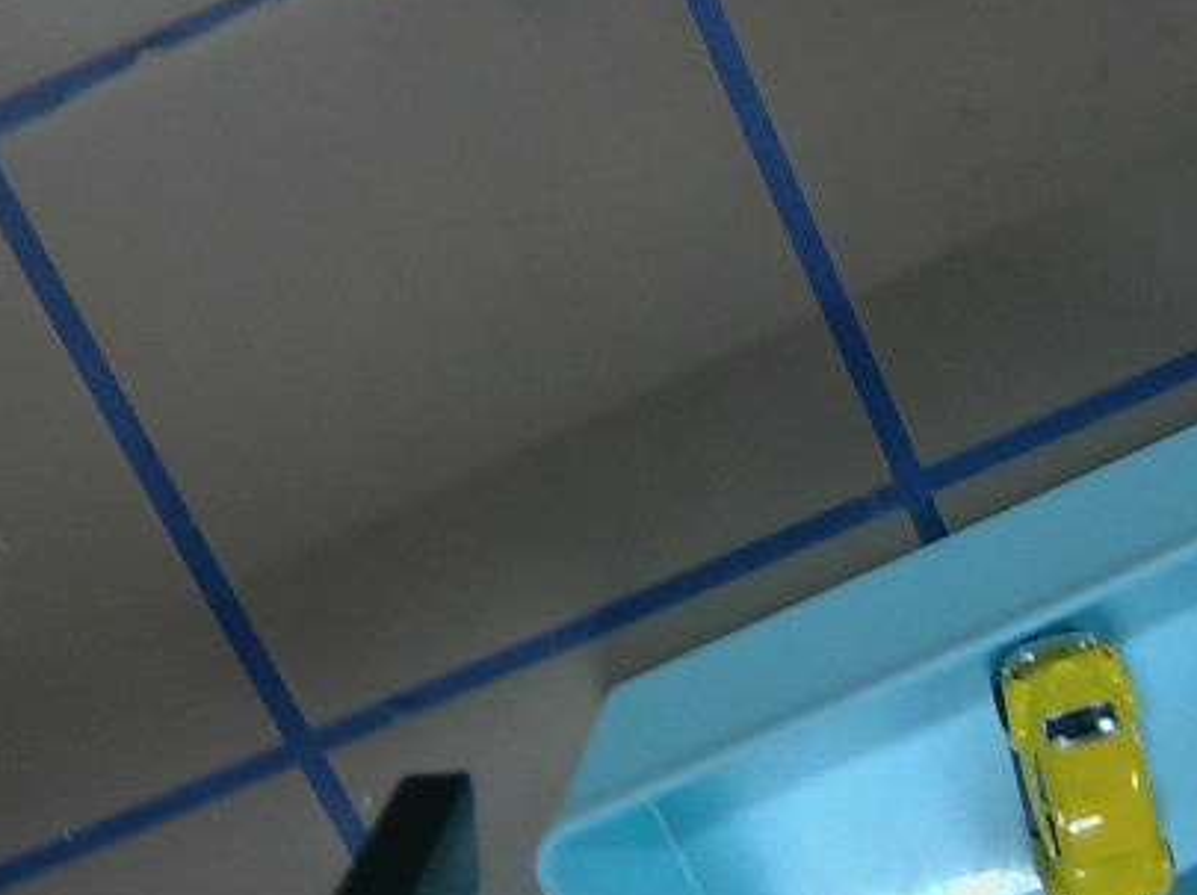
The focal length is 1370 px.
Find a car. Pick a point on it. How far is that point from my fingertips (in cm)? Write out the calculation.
Where the fingertips would meet: pixel (887, 805), depth ≈ 16.0 cm
Car: pixel (1068, 701), depth ≈ 47.3 cm
Ahead = object depth − fingertip depth = 47.3 − 16.0 = 31.3 cm
Right of the fingertips ≈ 8.4 cm
Down from the fingertips ≈ 8.2 cm
Distance = √(ahead² + right² + down²) = √(31.3² + 8.4² + 8.2²) = 33.4 cm
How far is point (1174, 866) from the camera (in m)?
0.496
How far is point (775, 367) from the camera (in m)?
0.480
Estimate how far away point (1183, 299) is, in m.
0.482
